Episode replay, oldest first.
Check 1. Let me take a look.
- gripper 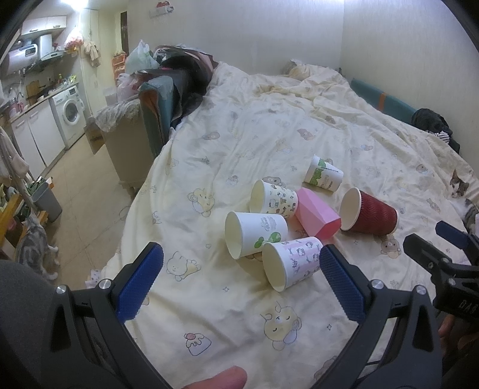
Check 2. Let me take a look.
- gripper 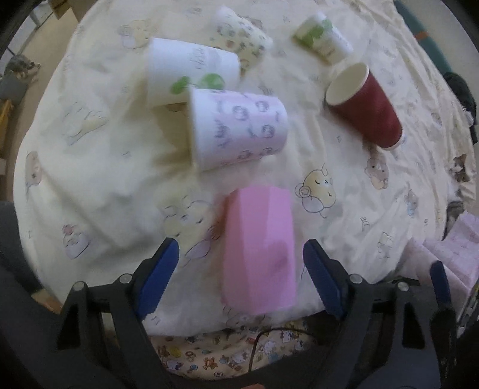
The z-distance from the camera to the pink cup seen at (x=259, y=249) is 5.0 inches.
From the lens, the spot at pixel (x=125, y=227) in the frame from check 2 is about 5.0 inches away.
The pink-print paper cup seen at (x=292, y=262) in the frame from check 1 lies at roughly 8.1 inches from the camera.
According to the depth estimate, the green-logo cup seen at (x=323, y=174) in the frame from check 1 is 14.9 inches from the camera.
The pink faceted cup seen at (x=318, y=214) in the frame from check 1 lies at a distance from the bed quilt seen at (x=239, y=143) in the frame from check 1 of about 12.7 inches.
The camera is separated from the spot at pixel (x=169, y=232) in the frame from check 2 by 5.7 inches.
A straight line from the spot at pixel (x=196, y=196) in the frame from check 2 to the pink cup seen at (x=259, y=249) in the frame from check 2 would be 2.6 inches long.
